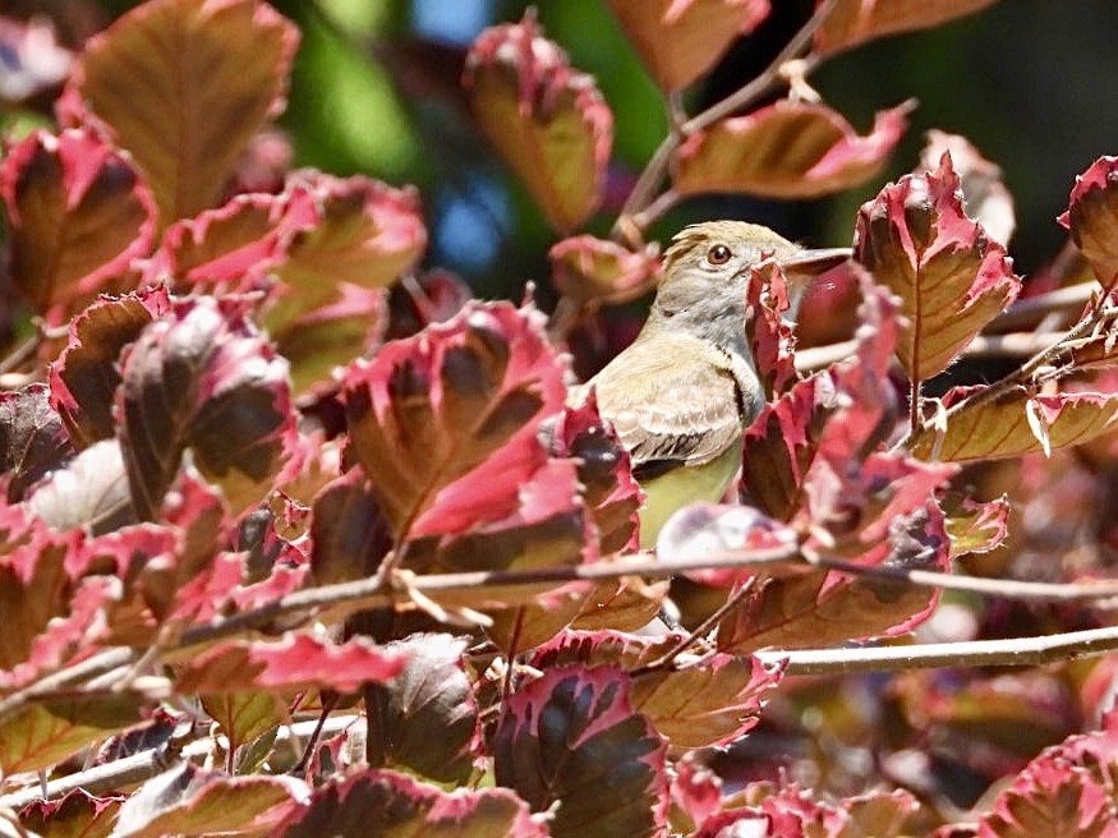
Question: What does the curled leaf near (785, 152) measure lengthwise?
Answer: About 65 millimeters

